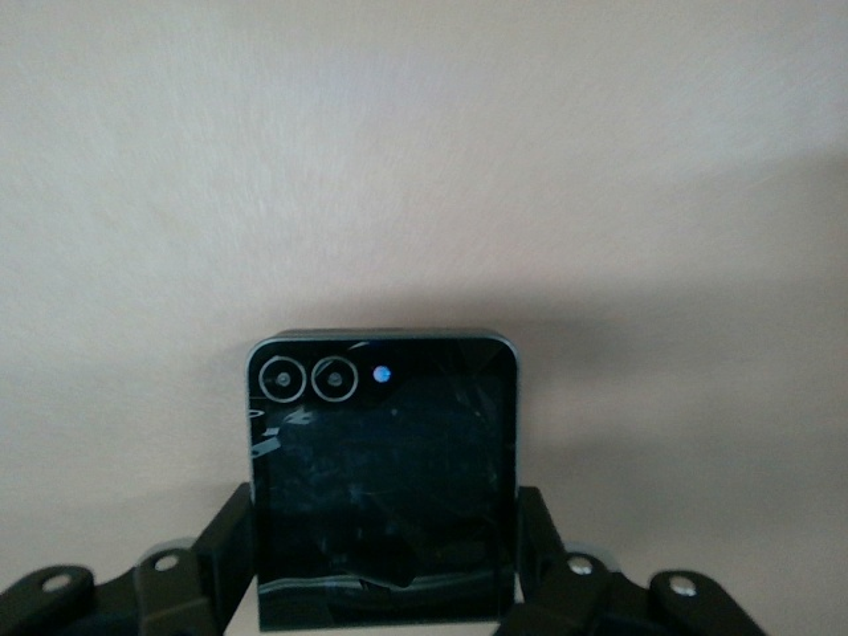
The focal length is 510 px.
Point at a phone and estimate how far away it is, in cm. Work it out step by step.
Location: (384, 429)
Edges: (252, 481), (514, 472)
Span in pixels = √((514 − 252)² + (481 − 472)²) = 262 px
Physical span ≈ 7.1 cm
Distance = focal length × physical span ÷ span in pixels = 510 × 7.1 ÷ 262 = 13.8 cm
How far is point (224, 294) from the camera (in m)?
0.161
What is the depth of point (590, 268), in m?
0.166
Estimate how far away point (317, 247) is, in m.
0.161
